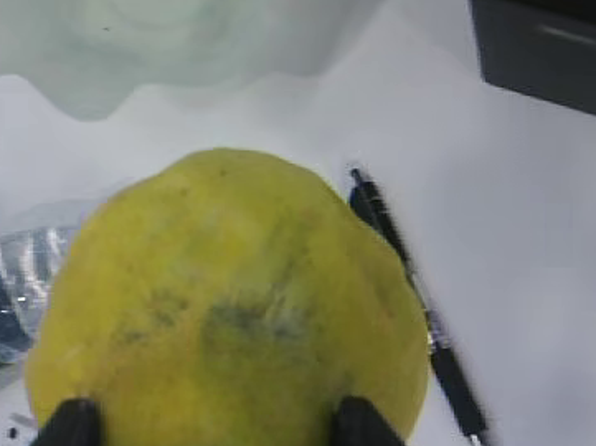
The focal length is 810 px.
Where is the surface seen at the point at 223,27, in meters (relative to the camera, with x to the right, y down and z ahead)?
(-0.040, -0.105, 0.438)

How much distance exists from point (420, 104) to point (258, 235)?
295 mm

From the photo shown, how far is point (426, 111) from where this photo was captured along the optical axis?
1.314 feet

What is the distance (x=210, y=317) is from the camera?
0.367 ft

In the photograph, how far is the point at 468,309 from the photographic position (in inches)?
14.95

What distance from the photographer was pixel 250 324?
11.2 cm

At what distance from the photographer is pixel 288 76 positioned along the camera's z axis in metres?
0.424

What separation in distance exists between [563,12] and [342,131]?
142 millimetres

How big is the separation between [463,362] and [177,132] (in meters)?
0.189

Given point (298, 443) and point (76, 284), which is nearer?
point (298, 443)

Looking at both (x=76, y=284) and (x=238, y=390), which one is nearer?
(x=238, y=390)

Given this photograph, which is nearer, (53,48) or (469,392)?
(469,392)

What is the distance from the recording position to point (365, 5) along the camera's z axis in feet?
1.372

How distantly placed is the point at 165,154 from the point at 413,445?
0.196 metres

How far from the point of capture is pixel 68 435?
3.91 inches

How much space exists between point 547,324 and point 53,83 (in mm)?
260

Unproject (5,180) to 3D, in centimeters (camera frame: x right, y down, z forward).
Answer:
(-17.2, -2.5, 46.5)

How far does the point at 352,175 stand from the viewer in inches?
15.71

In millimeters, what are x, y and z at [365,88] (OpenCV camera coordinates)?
(33, -67, 411)

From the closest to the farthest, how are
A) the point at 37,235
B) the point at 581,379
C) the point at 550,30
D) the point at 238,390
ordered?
the point at 238,390 → the point at 550,30 → the point at 581,379 → the point at 37,235

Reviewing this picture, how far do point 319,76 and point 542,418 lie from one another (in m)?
0.194

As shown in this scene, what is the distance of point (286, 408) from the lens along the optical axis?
4.18 inches

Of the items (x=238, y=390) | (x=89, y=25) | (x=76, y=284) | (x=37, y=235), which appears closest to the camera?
(x=238, y=390)
